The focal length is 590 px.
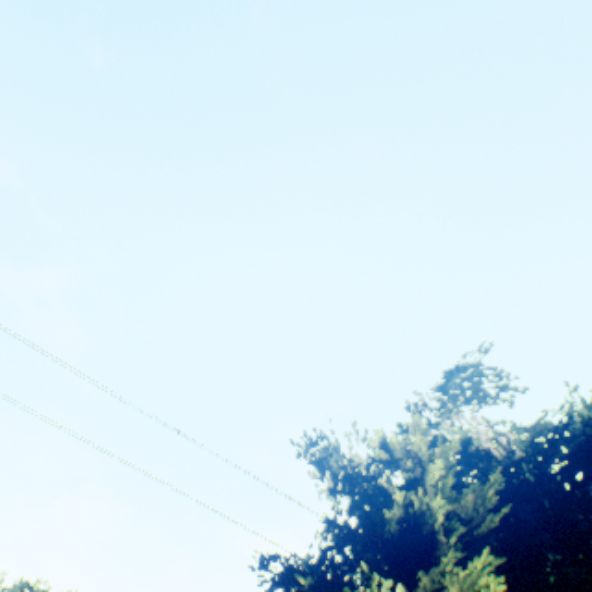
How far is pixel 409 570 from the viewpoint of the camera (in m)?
9.84

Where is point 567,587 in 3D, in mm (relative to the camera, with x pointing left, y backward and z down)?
(-5289, -12179, 5706)

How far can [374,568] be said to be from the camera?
9801 millimetres

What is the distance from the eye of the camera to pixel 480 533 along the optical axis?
1053 cm

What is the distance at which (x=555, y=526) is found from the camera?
1303 centimetres

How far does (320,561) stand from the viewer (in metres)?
14.0

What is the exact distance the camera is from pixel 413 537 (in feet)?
33.2

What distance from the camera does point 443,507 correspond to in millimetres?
9928

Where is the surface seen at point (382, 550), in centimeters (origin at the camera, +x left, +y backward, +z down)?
(-141, -1021, 425)

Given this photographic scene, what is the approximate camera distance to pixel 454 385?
14.9 metres

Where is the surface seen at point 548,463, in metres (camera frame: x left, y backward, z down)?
(-5.48, -13.41, 3.63)

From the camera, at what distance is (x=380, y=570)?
1045cm
